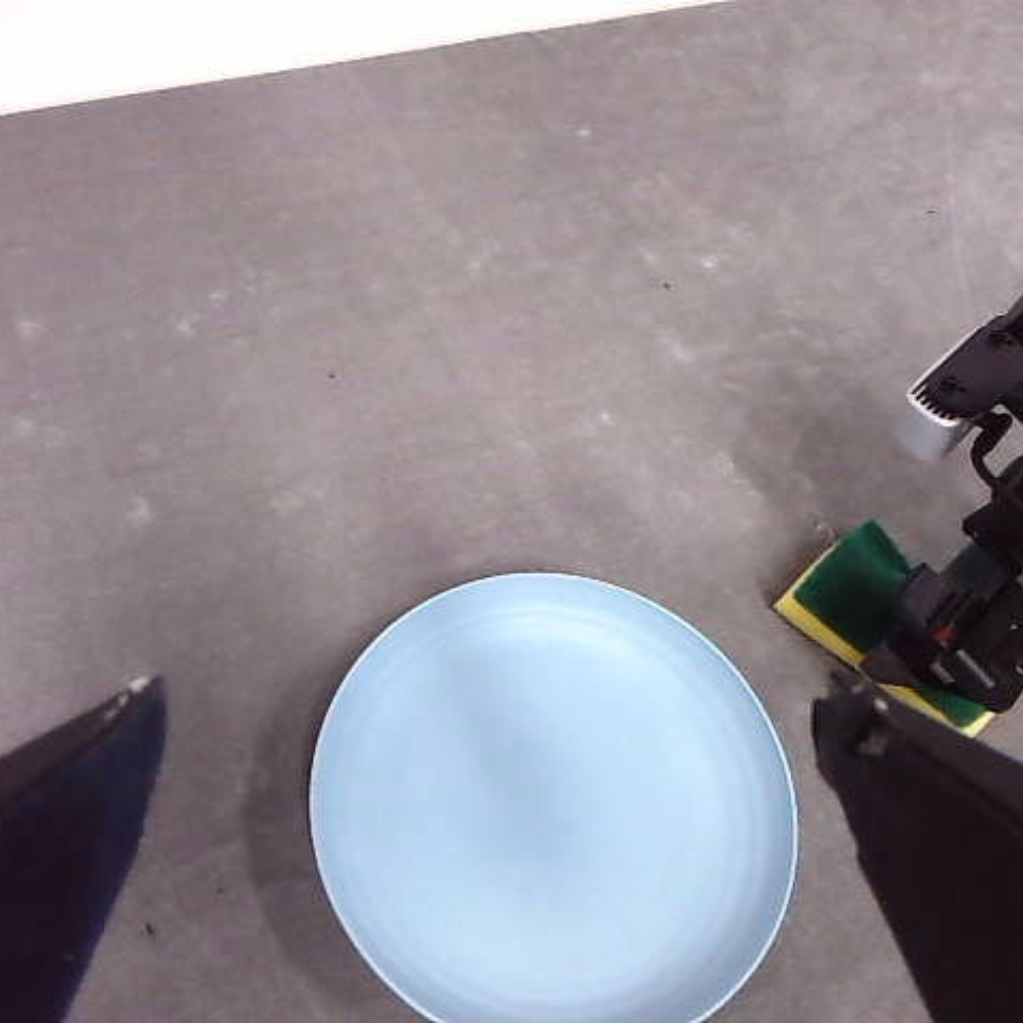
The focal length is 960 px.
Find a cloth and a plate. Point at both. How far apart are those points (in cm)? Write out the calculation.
Cloth: at (851, 589), depth ≈ 46.8 cm
Plate: at (557, 798), depth ≈ 42.2 cm
Difference across the image ≈ 16.9 cm
Depth difference = 46.8 - 42.2 = 4.6 cm
Distance = √(difference across the image² + depth difference²) = √(16.9² + 4.6²) = 17.5 cm
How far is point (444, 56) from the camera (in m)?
0.756
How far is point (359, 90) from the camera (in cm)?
71.7
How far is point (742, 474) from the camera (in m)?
0.548
